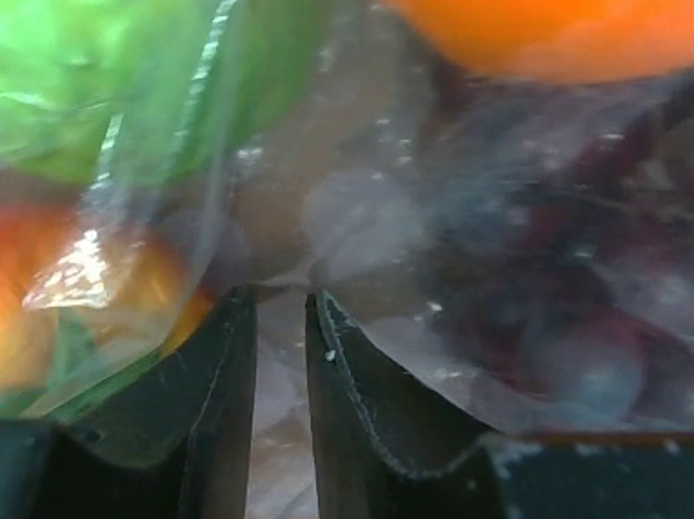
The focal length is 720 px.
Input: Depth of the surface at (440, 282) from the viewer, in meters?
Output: ~0.16 m
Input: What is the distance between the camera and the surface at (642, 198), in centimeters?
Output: ~14 cm
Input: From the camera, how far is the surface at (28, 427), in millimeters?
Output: ~33 mm
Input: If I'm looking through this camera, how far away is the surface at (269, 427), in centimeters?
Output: ~19 cm
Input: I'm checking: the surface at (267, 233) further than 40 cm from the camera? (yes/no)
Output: no
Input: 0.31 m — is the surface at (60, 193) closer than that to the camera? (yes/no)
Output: yes
